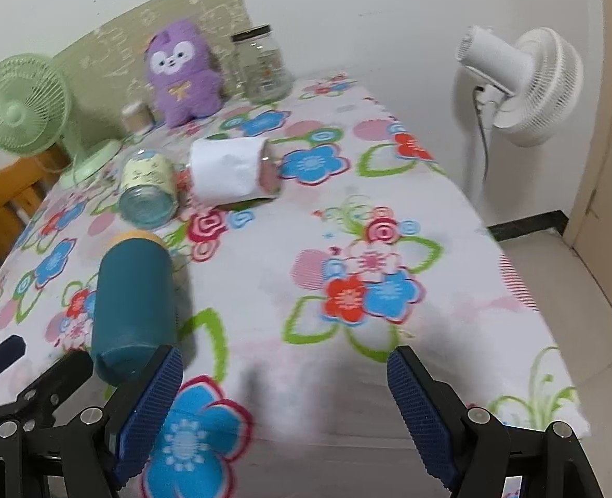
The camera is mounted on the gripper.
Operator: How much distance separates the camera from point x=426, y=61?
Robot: 24.7 inches
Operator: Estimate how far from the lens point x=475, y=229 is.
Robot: 9.1 inches
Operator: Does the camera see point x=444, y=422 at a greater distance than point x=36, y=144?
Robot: no
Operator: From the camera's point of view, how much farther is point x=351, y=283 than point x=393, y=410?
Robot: 2.6 inches
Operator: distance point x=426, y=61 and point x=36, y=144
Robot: 34.0 inches
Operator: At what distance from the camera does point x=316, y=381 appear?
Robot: 6.9 inches
